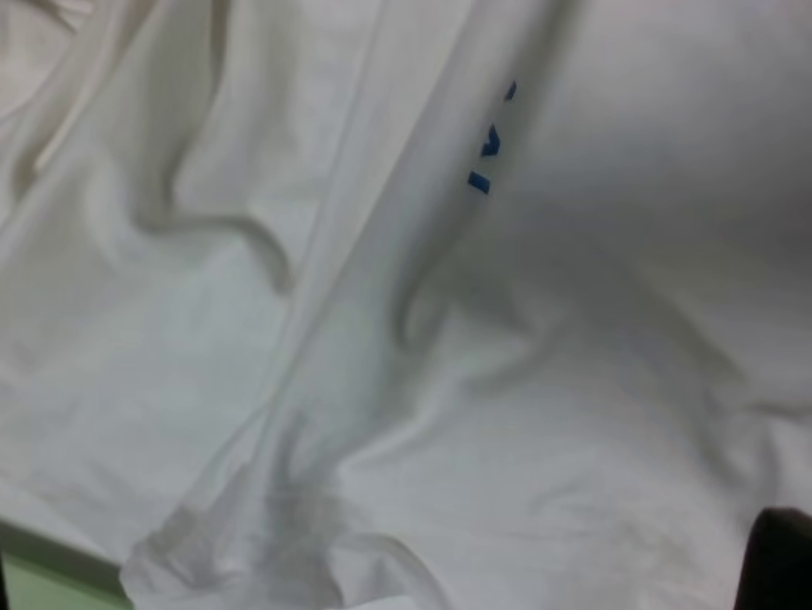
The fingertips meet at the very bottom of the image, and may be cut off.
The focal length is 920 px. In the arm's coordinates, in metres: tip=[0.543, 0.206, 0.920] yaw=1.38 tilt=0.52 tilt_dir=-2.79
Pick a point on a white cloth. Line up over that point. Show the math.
White cloth: pixel (532, 421)
Spot straight below the gripper: (492, 484)
Offset right in the picture ≈ 0.012 m
Offset up in the picture ≈ 0.020 m
Picture right, in the arm's axes = (cos(yaw), sin(yaw)) = (cos(1.38), sin(1.38)) = (0.190, 0.982)
Picture up, in the arm's axes = (-sin(yaw), cos(yaw)) = (-0.982, 0.190)
Move = offset right × picture right + offset up × picture up = 0.012 × (0.190, 0.982) + 0.020 × (-0.982, 0.190) = (-0.017, 0.016) m
Goal = tip + move = (0.543, 0.206) + (-0.017, 0.016) = (0.526, 0.222) m
Distance to move = √((-0.017)² + 0.016²) = 0.023 m
Lined up before the move (within 0.02 m)? 0.023 ≥ 0.02, so no
